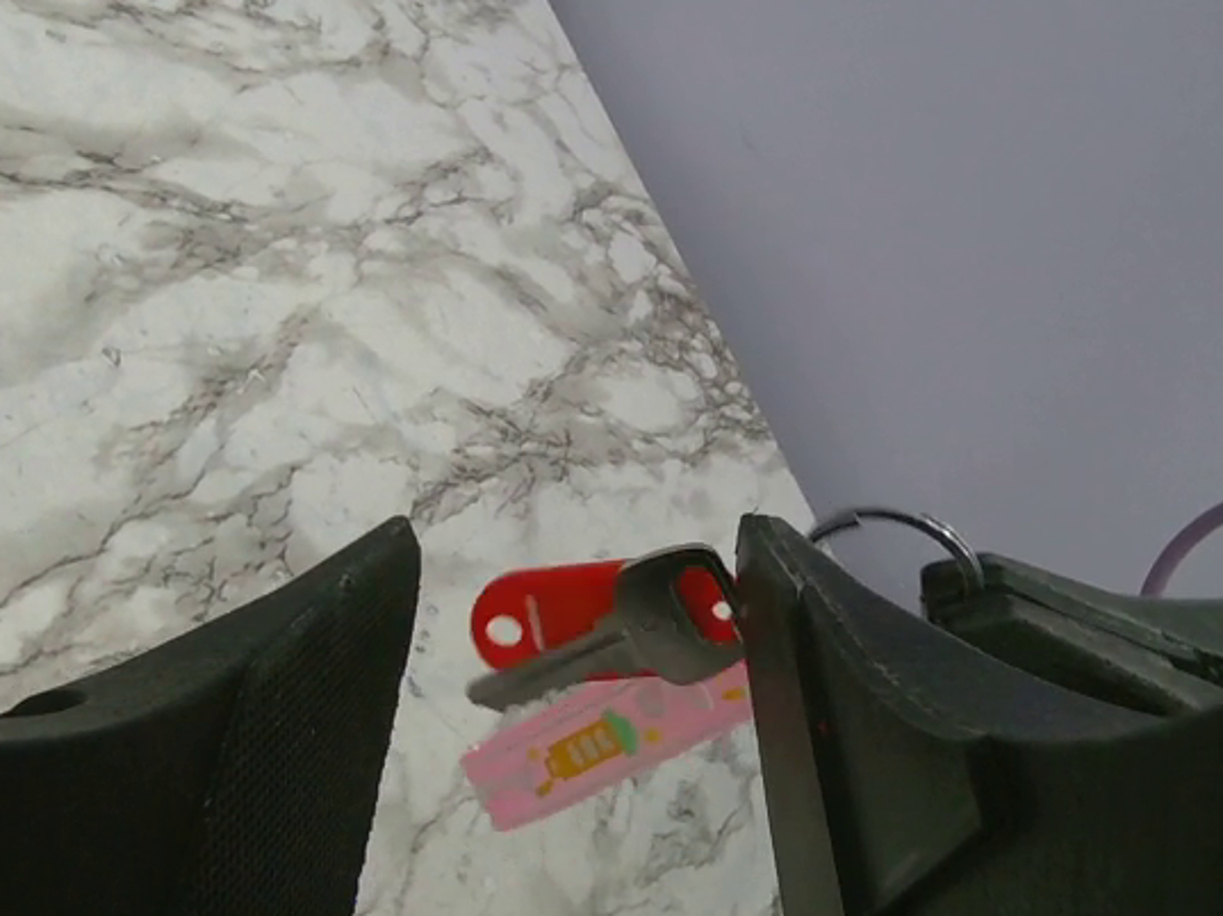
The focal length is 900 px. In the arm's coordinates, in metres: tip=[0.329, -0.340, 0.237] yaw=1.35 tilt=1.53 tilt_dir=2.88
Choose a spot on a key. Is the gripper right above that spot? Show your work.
Key: at (650, 634)
Spot straight below the gripper: (91, 792)
Offset right in the image ≈ 0.022 m
Offset up in the image ≈ -0.010 m, ignoring height (the point only appears above the landing spot because of the viewpoint)
Image right, in the arm's axes = (cos(yaw), sin(yaw)) = (cos(1.35), sin(1.35)) = (0.219, 0.976)
Image up, in the arm's axes = (-sin(yaw), cos(yaw)) = (-0.976, 0.219)
Move = offset right × image right + offset up × image up = 0.022 × (0.219, 0.976) + (-0.010) × (-0.976, 0.219) = (0.015, 0.019) m
Goal = tip + move = (0.329, -0.340) + (0.015, 0.019) = (0.344, -0.321) m
Length of the move = √(0.015² + 0.019²) = 0.024 m
Lined up (within 0.02 m)? 0.024 ≥ 0.02, so no
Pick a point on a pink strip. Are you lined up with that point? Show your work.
Pink strip: at (609, 730)
Spot straight below the gripper: (91, 792)
Offset right in the image ≈ 0.039 m
Offset up in the image ≈ -0.017 m, ignoring height (the point only appears above the landing spot because of the viewpoint)
Image right, in the arm's axes = (cos(yaw), sin(yaw)) = (cos(1.35), sin(1.35)) = (0.219, 0.976)
Image up, in the arm's axes = (-sin(yaw), cos(yaw)) = (-0.976, 0.219)
Move = offset right × image right + offset up × image up = 0.039 × (0.219, 0.976) + (-0.017) × (-0.976, 0.219) = (0.025, 0.034) m
Goal = tip + move = (0.329, -0.340) + (0.025, 0.034) = (0.354, -0.306) m
Length of the move = √(0.025² + 0.034²) = 0.042 m
Lined up (within 0.02 m)? 0.042 ≥ 0.02, so no
